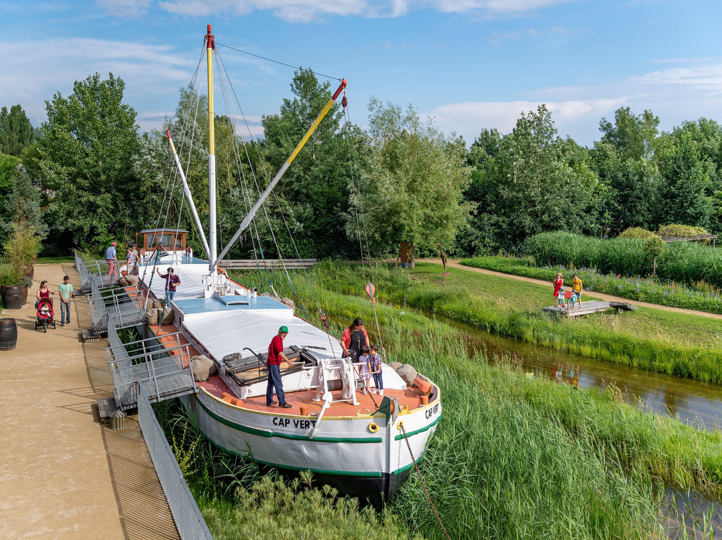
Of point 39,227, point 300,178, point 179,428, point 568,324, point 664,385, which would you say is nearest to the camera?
point 179,428

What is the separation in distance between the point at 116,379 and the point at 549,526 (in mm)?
9198

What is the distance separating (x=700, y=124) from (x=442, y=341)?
2921 inches

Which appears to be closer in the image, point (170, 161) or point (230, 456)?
point (230, 456)

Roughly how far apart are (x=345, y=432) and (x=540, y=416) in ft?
17.9

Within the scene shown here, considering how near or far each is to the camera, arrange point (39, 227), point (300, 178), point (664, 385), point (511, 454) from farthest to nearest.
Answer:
point (300, 178) → point (39, 227) → point (664, 385) → point (511, 454)

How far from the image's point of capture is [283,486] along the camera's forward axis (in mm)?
8539

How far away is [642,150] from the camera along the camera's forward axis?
234ft

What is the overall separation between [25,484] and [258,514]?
160 inches

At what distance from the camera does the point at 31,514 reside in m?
7.87

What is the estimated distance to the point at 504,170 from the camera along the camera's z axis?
1730 inches

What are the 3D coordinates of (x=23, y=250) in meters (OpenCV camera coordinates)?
(-15.30, -0.89, 23.94)

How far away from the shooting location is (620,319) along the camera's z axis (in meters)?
21.5

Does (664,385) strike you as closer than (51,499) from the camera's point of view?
No

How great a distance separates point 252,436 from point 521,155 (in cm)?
3814

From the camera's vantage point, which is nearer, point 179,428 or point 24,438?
point 24,438

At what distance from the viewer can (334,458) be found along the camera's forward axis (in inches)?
350

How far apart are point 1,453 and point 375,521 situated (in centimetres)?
696

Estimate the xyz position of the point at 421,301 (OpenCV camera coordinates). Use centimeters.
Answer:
(318, 167, 2780)

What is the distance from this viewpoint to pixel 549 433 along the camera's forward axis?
1084cm

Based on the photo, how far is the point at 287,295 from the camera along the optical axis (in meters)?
28.0

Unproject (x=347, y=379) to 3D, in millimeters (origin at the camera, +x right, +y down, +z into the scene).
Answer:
(-243, 2054, 9875)

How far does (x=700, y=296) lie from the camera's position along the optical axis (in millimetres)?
23703
